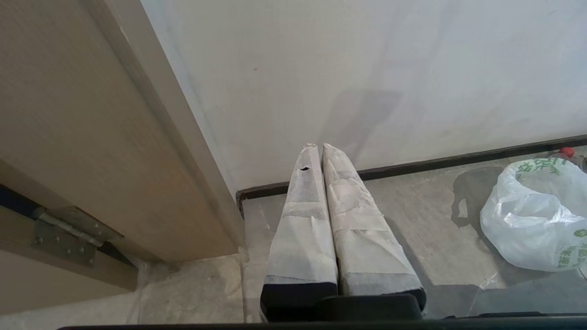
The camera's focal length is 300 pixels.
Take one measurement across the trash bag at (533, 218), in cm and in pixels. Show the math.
Physical size ≈ 25.6 cm
Edges: (533, 159), (533, 269)
Apparent size = 269 − 159 = 110 px
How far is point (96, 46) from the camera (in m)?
0.252
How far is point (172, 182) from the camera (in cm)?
43.1
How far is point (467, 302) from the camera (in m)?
0.691
